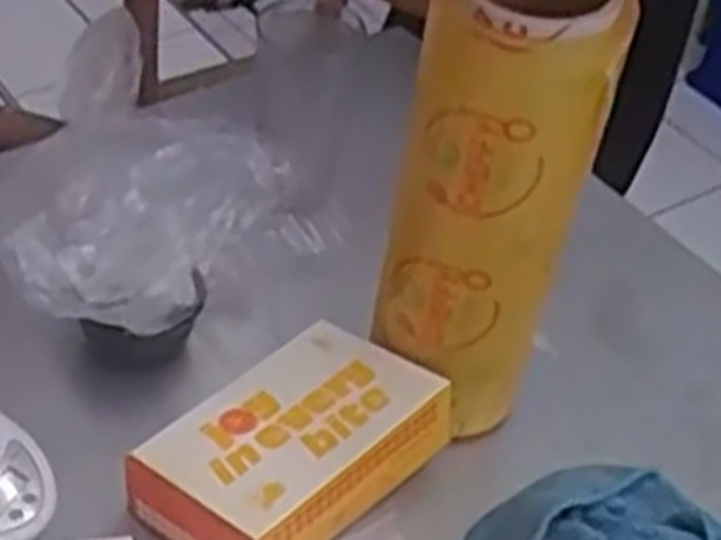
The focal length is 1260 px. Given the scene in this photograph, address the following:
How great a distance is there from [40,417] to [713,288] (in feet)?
1.583

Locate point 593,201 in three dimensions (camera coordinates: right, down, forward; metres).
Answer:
(0.163, -0.047, 0.923)

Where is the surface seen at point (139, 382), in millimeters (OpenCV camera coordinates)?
(-156, 79, 875)

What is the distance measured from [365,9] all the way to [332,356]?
62.4 cm

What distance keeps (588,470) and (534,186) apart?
0.696ft

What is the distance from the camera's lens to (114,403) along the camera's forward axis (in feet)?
2.862

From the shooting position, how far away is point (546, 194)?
2.376 feet

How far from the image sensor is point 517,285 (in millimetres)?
770

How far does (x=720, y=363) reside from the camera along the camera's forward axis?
0.908 metres

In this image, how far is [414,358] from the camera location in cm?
81.5

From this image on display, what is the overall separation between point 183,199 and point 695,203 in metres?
1.743

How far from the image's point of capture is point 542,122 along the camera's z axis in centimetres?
68.8

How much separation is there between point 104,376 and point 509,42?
381 mm

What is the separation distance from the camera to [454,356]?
0.803 meters

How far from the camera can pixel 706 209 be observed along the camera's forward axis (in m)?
2.417

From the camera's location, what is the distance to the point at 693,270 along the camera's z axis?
0.924m

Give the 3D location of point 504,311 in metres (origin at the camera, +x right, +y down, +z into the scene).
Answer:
(0.087, 0.027, 0.785)
